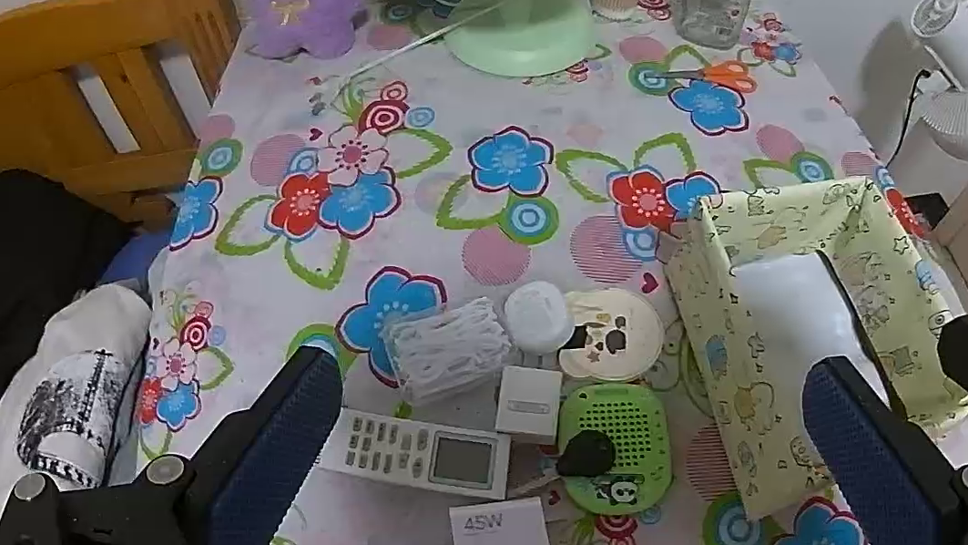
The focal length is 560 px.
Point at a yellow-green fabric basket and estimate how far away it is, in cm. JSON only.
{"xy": [883, 274], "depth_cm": 36.9}
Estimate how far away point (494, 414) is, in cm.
35.5
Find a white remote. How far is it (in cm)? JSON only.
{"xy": [421, 453], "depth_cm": 31.5}
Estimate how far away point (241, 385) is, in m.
0.343
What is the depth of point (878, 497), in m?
0.075
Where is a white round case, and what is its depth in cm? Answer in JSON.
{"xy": [534, 314], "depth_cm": 38.2}
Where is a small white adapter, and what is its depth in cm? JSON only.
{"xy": [530, 400], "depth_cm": 34.1}
